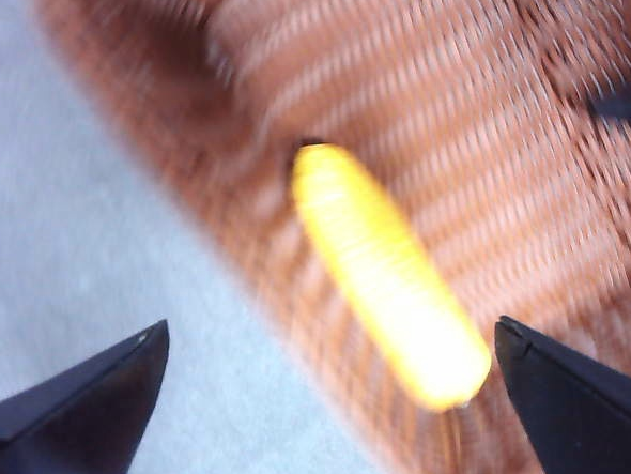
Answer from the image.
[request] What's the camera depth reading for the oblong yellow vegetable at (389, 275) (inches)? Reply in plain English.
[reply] 10.9 in, roughly.
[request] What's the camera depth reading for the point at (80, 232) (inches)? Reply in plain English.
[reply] 14.6 in, roughly.
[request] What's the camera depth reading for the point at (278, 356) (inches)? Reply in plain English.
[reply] 15.1 in, roughly.
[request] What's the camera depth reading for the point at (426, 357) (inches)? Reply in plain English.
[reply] 10.6 in, roughly.
